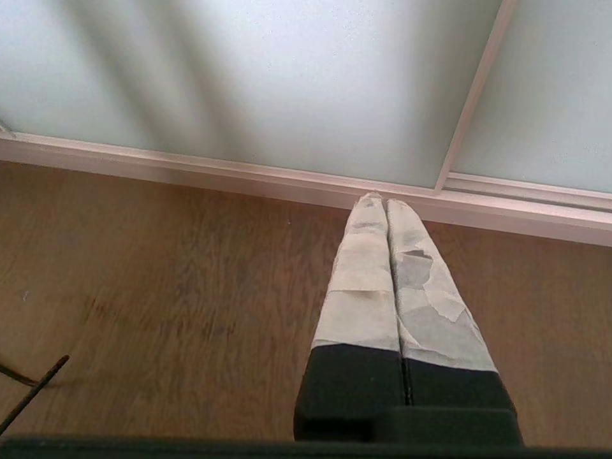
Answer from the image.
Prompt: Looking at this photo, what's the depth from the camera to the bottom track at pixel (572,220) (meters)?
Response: Roughly 0.709 m

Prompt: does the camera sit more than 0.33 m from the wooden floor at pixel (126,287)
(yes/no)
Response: Yes

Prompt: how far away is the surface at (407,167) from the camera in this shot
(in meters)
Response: Roughly 0.689 m

